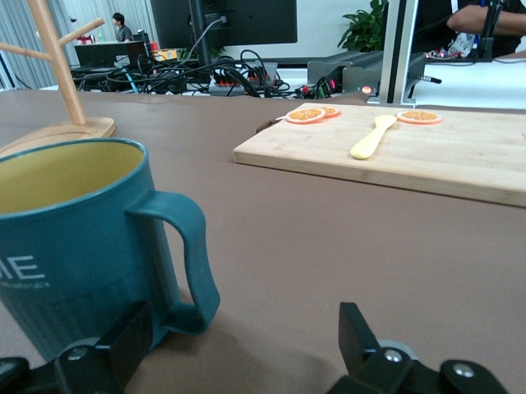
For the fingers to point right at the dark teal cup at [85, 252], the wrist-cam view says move up.
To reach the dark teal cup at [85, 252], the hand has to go left.
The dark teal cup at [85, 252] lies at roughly 12.2 centimetres from the camera.
